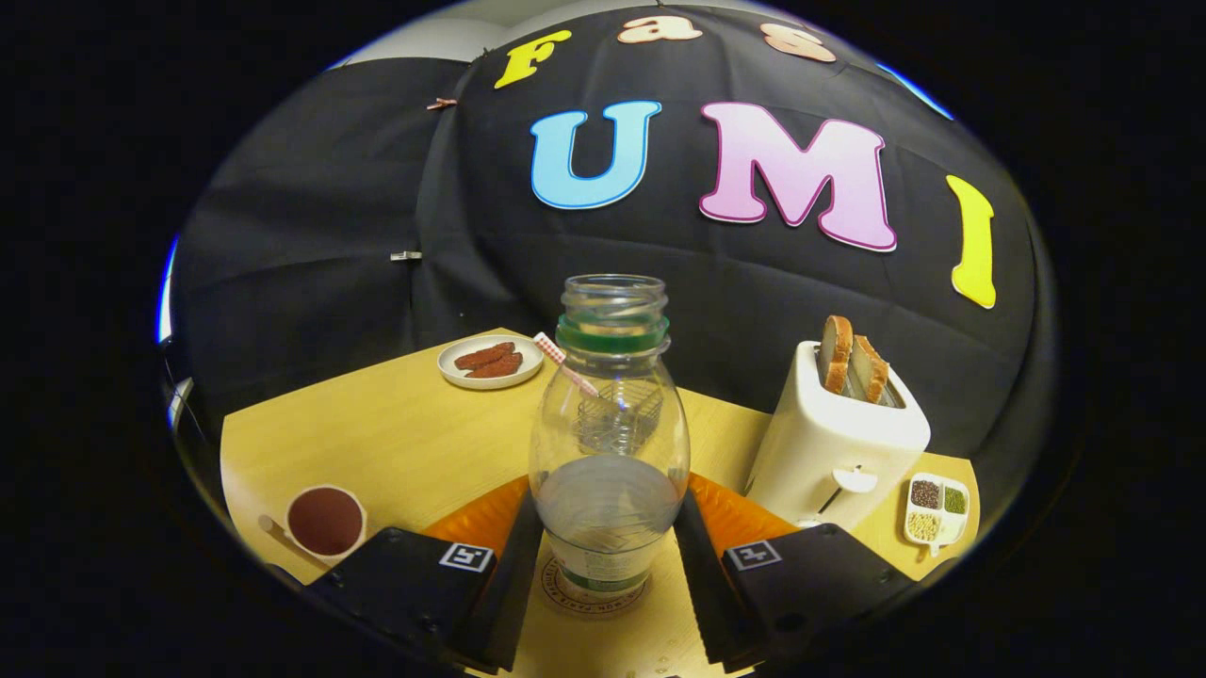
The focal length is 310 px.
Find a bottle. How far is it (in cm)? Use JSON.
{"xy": [609, 458], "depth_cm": 9.0}
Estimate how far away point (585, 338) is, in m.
0.086
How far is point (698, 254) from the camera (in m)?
0.476
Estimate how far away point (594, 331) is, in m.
0.085
